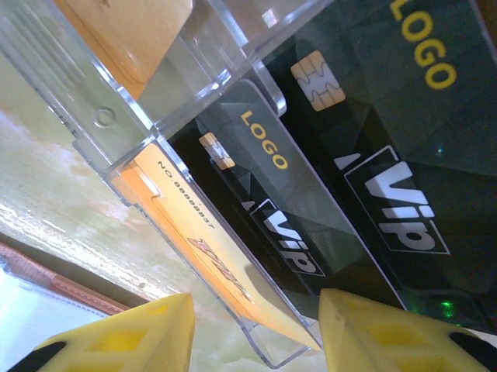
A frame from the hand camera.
<question>From this vantage point, how far off is the cards near (291,213)? Use millimetres. Reply in plain English.</question>
<answer>Around 79 mm.</answer>
<question>Gripper needs to face the cards near (291,213). What's the shift across and up/down? Use millimetres. Reply in plain English.</question>
<answer>Just 9 mm right and 33 mm up.</answer>
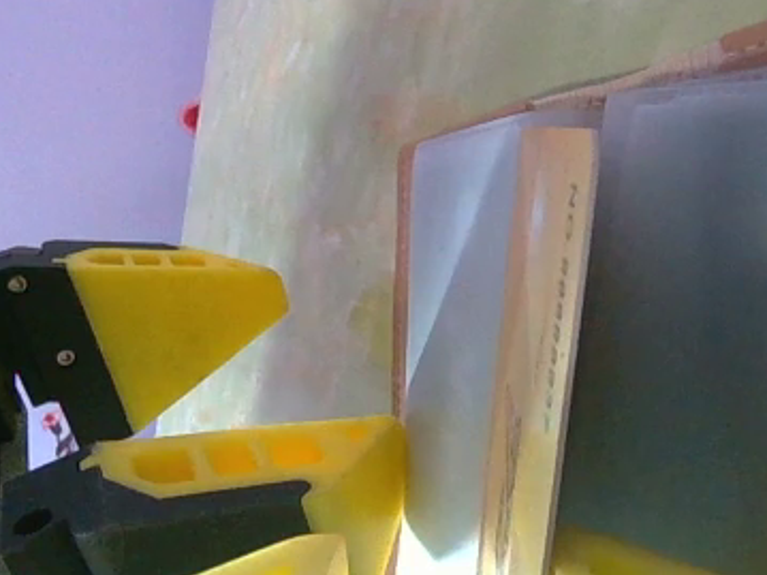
<question>From this vantage point, how far off is the gold credit card near (537,434)? Use millimetres. Reply in plain English.</question>
<answer>Around 87 mm.</answer>
<question>Gripper needs to face the gold credit card near (537,434). What's the shift across and up/down? Use millimetres. Reply in plain English.</question>
<answer>Just 10 mm right and 18 mm up.</answer>
